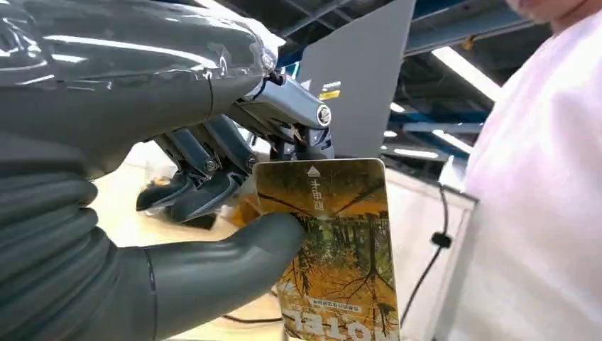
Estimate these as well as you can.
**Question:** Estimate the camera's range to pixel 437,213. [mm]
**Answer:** roughly 486 mm

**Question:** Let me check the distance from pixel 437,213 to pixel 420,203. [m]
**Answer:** roughly 0.041 m

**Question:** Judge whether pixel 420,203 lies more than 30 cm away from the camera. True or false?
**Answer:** true

